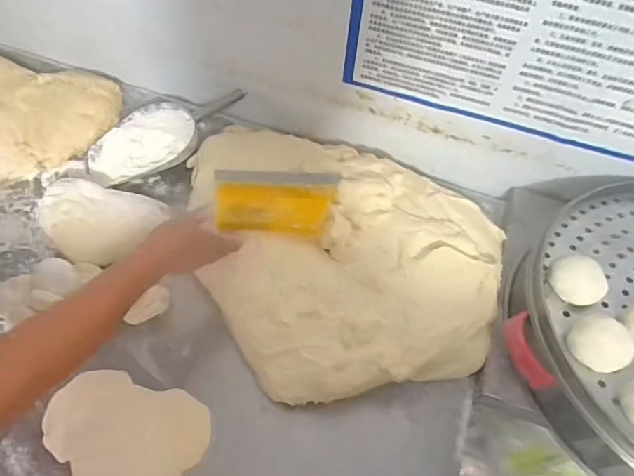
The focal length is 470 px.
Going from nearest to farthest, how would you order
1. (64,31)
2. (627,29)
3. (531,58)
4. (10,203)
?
(627,29)
(531,58)
(10,203)
(64,31)

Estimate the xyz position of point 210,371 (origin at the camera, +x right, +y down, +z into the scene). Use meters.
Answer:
(-0.152, 0.190, 0.673)

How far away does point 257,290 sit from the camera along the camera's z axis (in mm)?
640

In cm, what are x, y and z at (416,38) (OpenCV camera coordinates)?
(15.2, -30.6, 72.2)

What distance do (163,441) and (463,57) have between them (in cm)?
69.2

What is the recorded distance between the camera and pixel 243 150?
82.1 centimetres

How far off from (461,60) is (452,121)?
0.12m

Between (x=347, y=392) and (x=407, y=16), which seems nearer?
(x=347, y=392)

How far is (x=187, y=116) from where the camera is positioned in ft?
2.98

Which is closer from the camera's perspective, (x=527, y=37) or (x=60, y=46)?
(x=527, y=37)

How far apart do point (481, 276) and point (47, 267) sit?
64.8 cm

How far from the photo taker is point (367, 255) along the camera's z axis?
26.55 inches

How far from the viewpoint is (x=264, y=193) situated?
71.1cm

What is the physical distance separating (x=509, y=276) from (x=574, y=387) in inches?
8.84

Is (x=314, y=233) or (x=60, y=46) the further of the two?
(x=60, y=46)

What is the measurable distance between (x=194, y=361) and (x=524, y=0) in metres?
0.68

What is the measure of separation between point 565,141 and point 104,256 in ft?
2.50

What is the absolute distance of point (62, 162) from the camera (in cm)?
86.4

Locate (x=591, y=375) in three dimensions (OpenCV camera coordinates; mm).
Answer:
(339, 169, 580)

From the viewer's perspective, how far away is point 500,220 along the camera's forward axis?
848mm

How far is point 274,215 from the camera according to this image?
0.69 metres

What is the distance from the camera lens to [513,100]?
0.74 meters

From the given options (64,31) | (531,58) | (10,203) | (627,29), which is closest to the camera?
(627,29)
